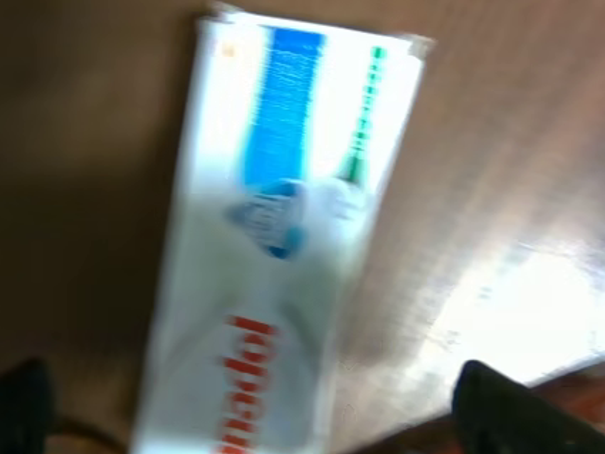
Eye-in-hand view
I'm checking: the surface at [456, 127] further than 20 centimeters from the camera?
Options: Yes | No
No
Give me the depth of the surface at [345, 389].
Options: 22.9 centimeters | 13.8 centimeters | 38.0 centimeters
13.8 centimeters
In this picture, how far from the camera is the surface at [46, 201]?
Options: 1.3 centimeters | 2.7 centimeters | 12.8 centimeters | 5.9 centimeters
12.8 centimeters
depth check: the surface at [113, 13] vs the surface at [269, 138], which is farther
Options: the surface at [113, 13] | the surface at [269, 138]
the surface at [113, 13]
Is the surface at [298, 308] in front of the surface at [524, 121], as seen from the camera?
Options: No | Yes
Yes
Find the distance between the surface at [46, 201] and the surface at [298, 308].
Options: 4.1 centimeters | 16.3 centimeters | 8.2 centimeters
8.2 centimeters
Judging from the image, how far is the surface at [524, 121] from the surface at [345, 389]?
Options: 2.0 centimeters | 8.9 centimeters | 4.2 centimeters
8.9 centimeters
